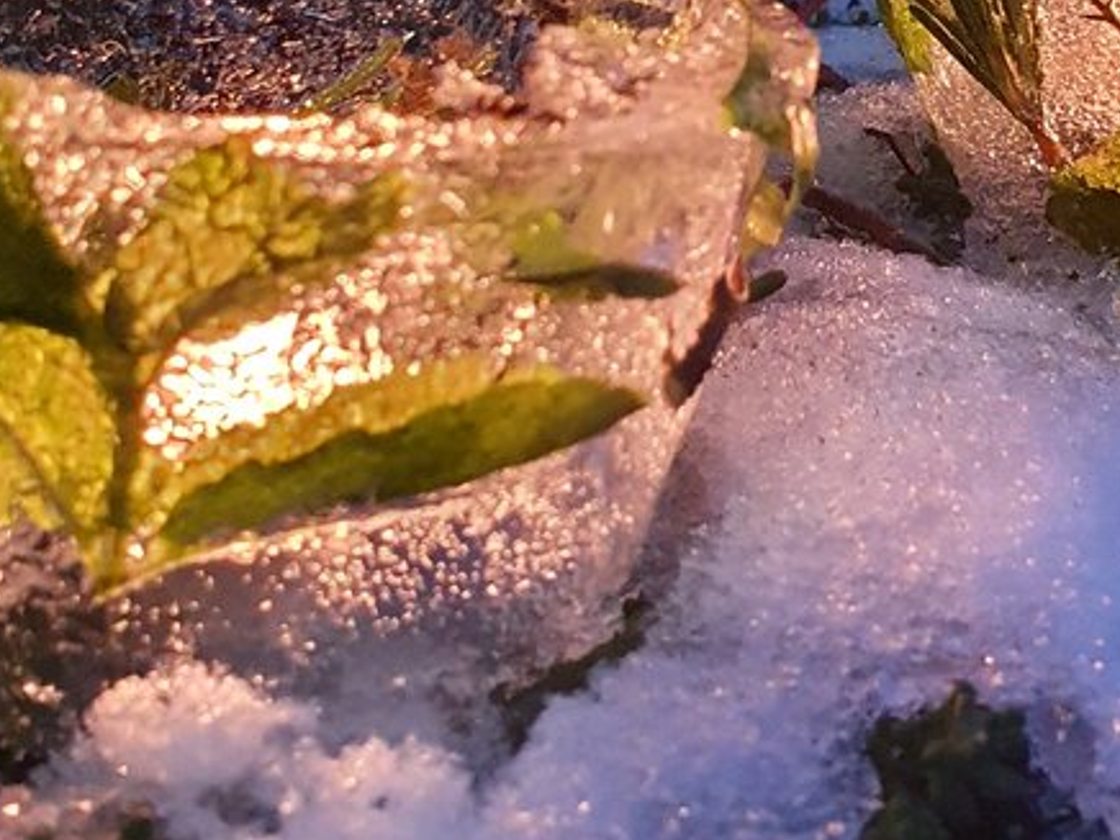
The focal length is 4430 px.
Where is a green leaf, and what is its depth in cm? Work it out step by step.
Pixel: (378, 450)
Edge pixels: (152, 530), (625, 389)
Span in the image = √((625 − 152)² + (530 − 389)²) = 494 px
Real span ≈ 5.5 cm
Depth = focal length × real span / span in the image = 4430 × 5.5 / 494 = 49.3 cm
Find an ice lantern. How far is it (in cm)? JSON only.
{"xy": [245, 283], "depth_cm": 49.0}
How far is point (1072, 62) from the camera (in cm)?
65.0
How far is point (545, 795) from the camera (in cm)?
50.3
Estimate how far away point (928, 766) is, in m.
0.51
